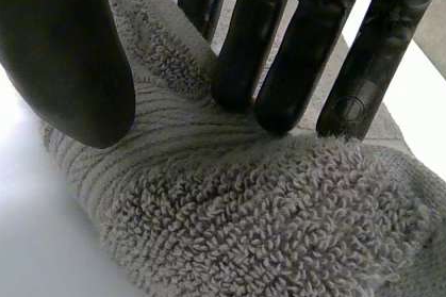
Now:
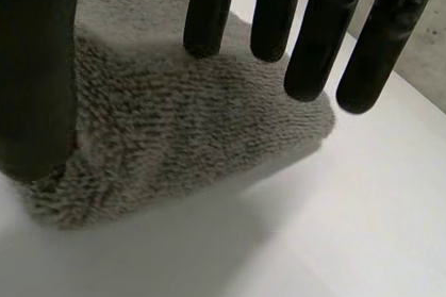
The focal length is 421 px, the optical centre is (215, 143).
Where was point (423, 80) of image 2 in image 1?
out of view
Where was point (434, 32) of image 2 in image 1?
out of view
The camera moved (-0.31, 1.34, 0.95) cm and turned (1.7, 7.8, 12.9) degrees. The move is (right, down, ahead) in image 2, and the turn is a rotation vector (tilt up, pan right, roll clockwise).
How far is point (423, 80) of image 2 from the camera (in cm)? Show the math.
Same point in image 1: out of view, so can't triangulate
Depth ≈ 63.5 cm
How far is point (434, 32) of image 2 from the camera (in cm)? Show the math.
Same point in image 1: out of view, so can't triangulate
Depth ≈ 61.2 cm
